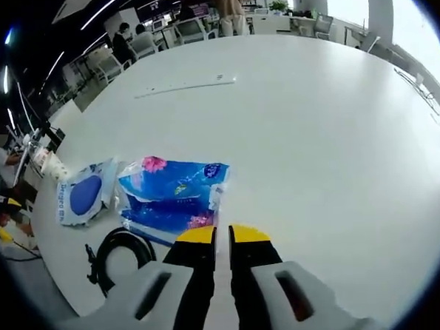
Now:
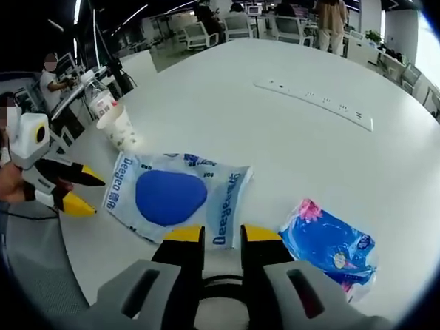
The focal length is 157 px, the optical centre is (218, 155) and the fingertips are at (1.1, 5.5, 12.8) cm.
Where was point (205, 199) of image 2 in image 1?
[101, 184]
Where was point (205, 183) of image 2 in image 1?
[99, 176]
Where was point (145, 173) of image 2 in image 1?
[73, 188]
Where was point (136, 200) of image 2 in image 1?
[71, 207]
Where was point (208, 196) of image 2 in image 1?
[102, 182]
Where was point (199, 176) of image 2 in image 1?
[96, 174]
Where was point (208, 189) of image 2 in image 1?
[102, 178]
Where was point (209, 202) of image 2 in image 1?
[103, 185]
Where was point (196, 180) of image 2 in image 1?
[95, 177]
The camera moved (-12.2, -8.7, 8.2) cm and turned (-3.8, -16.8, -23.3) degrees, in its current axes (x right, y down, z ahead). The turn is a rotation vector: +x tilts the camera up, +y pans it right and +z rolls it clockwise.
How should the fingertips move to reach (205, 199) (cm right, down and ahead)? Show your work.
Same point in image 1: (101, 184)
Lens distortion: too large to triangulate
Depth by eye ≈ 18.0 cm
Right of the camera = (x − centre x) × depth / focal length = (205 − 218) × 18.0 / 157 = -1.5 cm
Down from the camera = (y − centre y) × depth / focal length = (199 − 155) × 18.0 / 157 = 5.0 cm
Offset = (right, down, depth) − fingertips = (-1.5, 5.0, 18.0) − (1.1, 5.5, 12.8) = (-2.6, -0.5, 5.2) cm
Would the fingertips close on that exact spot? no
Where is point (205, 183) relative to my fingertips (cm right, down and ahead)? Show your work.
Same point in image 1: (99, 176)
Lens distortion: too large to triangulate
Depth by eye ≈ 19.2 cm
Right of the camera = (x − centre x) × depth / focal length = (205 − 218) × 19.2 / 157 = -1.6 cm
Down from the camera = (y − centre y) × depth / focal length = (183 − 155) × 19.2 / 157 = 3.4 cm
Offset = (right, down, depth) − fingertips = (-1.6, 3.4, 19.2) − (1.1, 5.5, 12.8) = (-2.7, -2.1, 6.4) cm
Would the fingertips close on that exact spot? no
